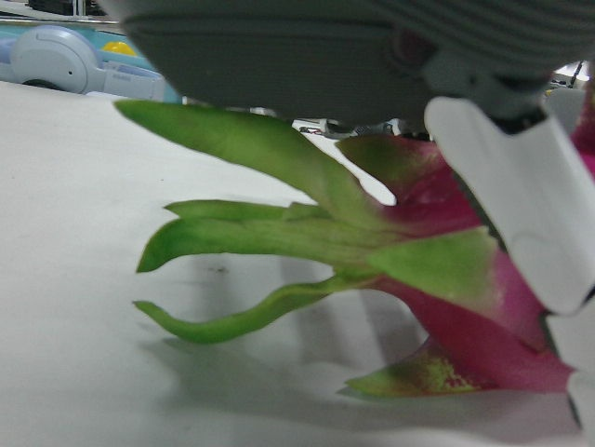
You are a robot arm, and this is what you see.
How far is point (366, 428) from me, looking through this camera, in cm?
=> Point (366, 428) sits about 15.1 centimetres away.
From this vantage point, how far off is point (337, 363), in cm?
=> Its depth is about 17.7 centimetres.
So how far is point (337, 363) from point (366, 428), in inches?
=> Somewhere around 1.2 inches.
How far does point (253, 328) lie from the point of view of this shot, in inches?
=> Its depth is about 6.6 inches.
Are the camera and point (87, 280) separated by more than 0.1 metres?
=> yep
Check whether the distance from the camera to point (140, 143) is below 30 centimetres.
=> nope
